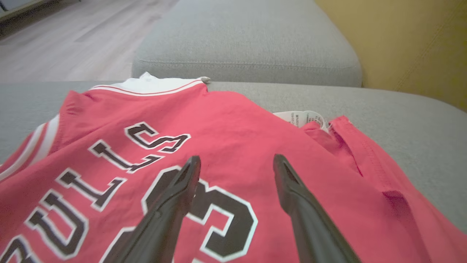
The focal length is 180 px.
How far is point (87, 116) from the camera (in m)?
0.18
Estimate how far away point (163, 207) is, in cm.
7.6
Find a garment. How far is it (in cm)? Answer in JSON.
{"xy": [91, 167], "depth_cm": 14.7}
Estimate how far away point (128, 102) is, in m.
0.21
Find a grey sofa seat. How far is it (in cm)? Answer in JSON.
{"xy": [268, 41], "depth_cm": 40.1}
